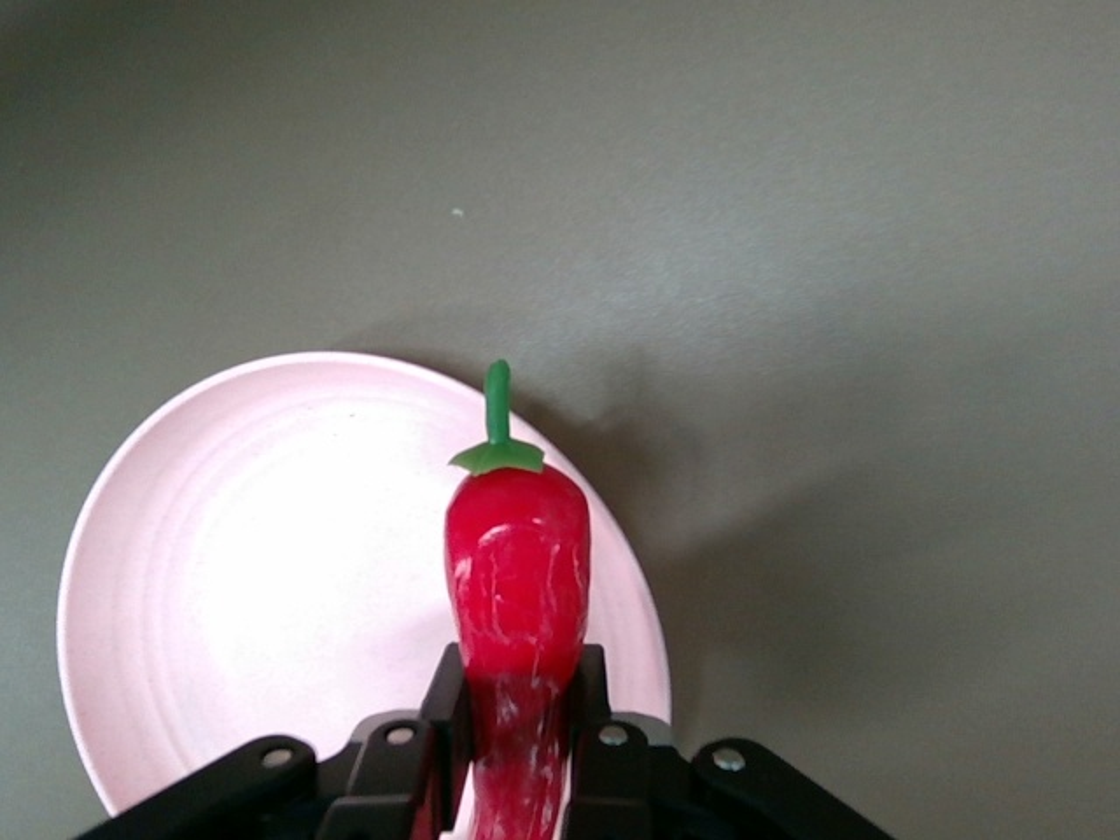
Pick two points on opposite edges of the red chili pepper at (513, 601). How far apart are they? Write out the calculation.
Real size ≈ 2.8 cm
Edge pixels: (450, 601), (588, 601)
Size in pixels = 588 − 450 = 138 px
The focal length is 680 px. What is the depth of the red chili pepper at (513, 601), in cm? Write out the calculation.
Distance from the camera = focal length × real size / size in pixels = 680 × 2.8 / 138 = 13.8 cm
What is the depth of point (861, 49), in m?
0.185
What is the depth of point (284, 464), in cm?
22.1
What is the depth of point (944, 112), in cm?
18.3
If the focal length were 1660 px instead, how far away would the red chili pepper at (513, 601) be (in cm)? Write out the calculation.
Distance from the camera = focal length × real size / size in pixels = 1660 × 2.8 / 138 = 33.7 cm
